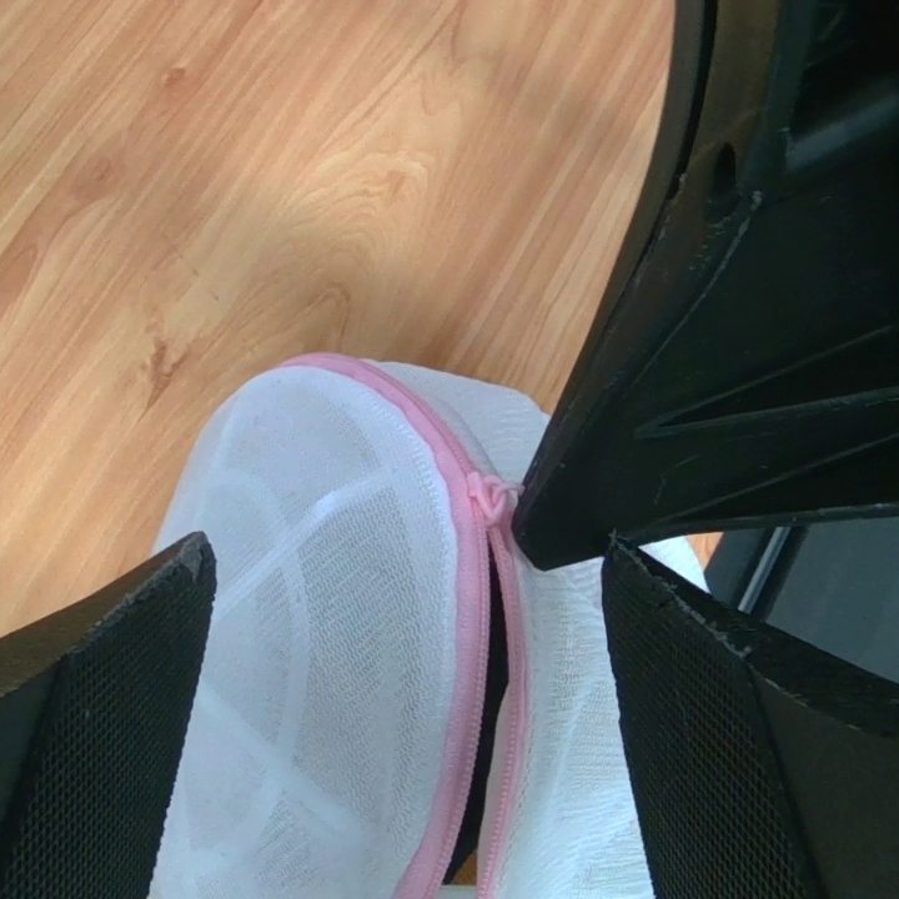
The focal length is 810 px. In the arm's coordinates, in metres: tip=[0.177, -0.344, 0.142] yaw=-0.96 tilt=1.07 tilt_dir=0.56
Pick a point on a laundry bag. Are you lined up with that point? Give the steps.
Laundry bag: pixel (362, 457)
Where the gripper would land, going straight down: (402, 562)
Gap right in the picture ≈ -0.008 m
Gap up in the picture ≈ 0.023 m
Picture right, in the arm's axes = (cos(yaw), sin(yaw)) = (cos(-0.96), sin(-0.96)) = (0.574, -0.819)
Picture up, in the arm's axes = (-sin(yaw), cos(yaw)) = (0.819, 0.574)
Move = gap right · picture right + gap up · picture up = -0.008 · (0.574, -0.819) + 0.023 · (0.819, 0.574) = (0.014, 0.020) m
Target = tip + move = (0.177, -0.344) + (0.014, 0.020) = (0.191, -0.324) m
Distance to move = √(0.014² + 0.020²) = 0.024 m
Lined up (within 0.02 m)? 0.024 ≥ 0.02, so no
